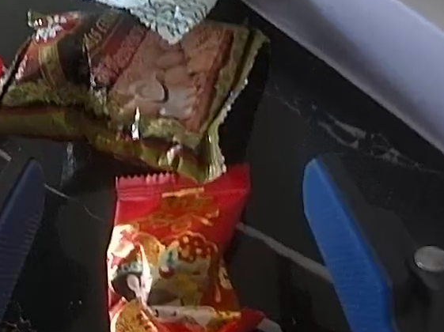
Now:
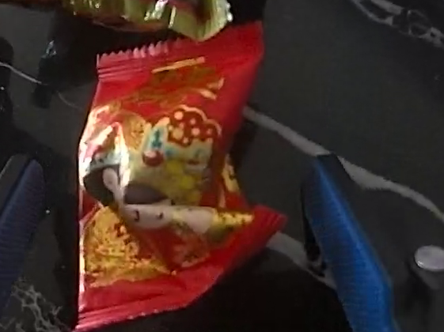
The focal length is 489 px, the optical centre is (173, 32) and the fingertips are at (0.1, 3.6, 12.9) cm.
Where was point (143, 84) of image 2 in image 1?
[156, 208]
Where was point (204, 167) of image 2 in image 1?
[205, 276]
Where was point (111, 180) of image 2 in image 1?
[134, 283]
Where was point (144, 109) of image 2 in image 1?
[158, 232]
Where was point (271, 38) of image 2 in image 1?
[256, 162]
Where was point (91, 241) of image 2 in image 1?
[120, 328]
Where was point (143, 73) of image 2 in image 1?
[155, 196]
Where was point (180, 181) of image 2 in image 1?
[187, 286]
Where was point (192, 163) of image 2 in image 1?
[196, 274]
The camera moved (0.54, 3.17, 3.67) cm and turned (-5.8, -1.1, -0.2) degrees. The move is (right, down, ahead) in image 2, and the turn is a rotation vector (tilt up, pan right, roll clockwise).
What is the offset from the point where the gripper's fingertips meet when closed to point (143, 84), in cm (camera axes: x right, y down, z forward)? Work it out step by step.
Same point in image 1: (156, 208)
Lens distortion: too large to triangulate
Depth ≈ 13.3 cm
Right of the camera = (x - centre x) × depth / focal length = (143 - 173) × 13.3 / 489 = -0.8 cm
Down from the camera = (y - centre y) × depth / focal length = (84 - 32) × 13.3 / 489 = 1.4 cm
From the fingertips = (right, down, depth) - fingertips = (-0.8, 1.4, 13.3) - (0.1, 3.6, 12.9) = (-0.9, -2.2, 0.4) cm
Would the fingertips close on that exact spot? no
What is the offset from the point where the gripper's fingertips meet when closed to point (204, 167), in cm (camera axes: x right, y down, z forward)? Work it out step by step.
Same point in image 1: (205, 276)
Lens distortion: too large to triangulate
Depth ≈ 11.4 cm
Right of the camera ≈ 0.7 cm
Down from the camera ≈ 3.3 cm
From the fingertips = (right, down, depth) - fingertips = (0.7, 3.3, 11.4) - (0.1, 3.6, 12.9) = (0.6, -0.3, -1.5) cm
Would the fingertips close on that exact spot? yes
